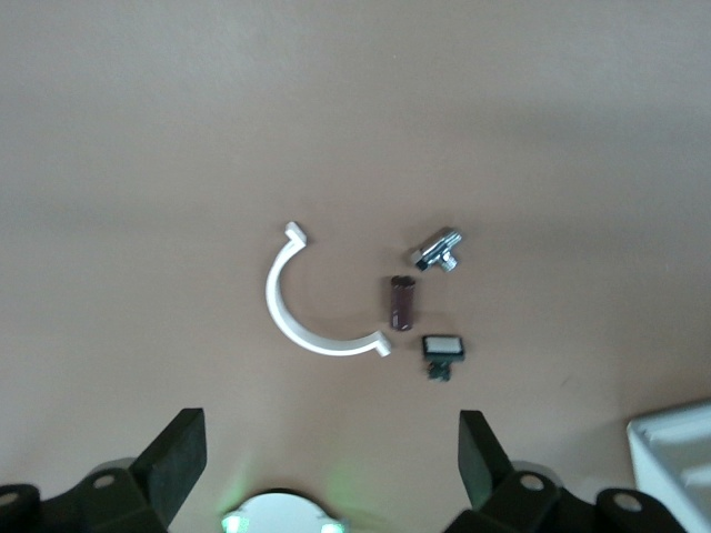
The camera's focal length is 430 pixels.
camera range to the spot at (658, 323) - 52.5cm
the spot at (48, 192)-the spot at (588, 381) closer to camera - the spot at (48, 192)
white curved clamp visible - yes
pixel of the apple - no apple in this image
